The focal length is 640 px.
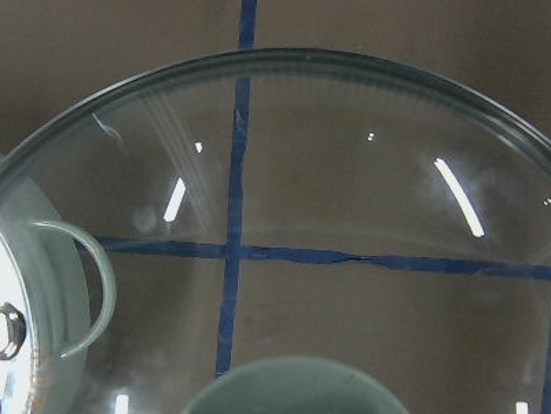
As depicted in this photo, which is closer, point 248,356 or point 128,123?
point 128,123

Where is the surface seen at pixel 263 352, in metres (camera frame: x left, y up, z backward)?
(0.008, -0.100, -0.436)

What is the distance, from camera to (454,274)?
0.449 meters

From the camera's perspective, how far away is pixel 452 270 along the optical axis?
447 mm

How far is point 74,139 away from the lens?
197mm

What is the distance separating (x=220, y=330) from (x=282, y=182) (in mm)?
110

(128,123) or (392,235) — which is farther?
(392,235)

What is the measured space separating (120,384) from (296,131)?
20.3 cm

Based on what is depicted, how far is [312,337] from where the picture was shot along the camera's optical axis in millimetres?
439

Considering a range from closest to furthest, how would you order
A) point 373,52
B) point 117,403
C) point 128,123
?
point 128,123 < point 117,403 < point 373,52

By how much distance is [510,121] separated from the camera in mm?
196

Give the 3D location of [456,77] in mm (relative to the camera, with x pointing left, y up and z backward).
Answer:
(-124, 88, -450)

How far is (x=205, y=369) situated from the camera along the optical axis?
0.428 meters

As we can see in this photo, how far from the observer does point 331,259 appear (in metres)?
0.440

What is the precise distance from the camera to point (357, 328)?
44.2cm

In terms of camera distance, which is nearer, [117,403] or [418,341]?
[117,403]

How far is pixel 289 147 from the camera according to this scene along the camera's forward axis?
16.27 inches

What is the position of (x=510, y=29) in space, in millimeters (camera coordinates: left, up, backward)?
(-161, 121, -453)

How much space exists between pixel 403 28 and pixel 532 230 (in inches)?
6.30

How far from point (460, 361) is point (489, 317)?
0.121 feet

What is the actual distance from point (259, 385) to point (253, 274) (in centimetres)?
27.9

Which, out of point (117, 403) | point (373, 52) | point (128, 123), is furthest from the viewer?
point (373, 52)

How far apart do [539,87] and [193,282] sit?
27.4 centimetres
